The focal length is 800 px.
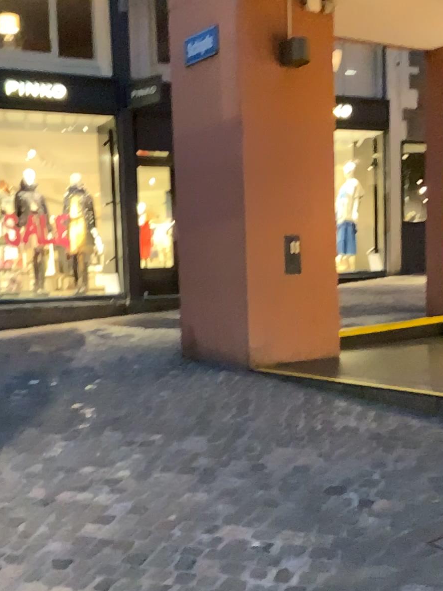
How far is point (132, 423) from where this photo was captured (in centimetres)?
472

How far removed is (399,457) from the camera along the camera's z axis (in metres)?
3.82

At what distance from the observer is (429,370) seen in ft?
15.8

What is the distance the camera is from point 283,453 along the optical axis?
13.2 feet

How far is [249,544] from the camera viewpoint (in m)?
3.00

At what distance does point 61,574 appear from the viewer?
2.85m

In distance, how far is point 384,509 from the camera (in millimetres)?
3212

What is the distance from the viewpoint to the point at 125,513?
11.1ft

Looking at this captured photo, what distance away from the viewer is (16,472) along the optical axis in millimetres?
3989
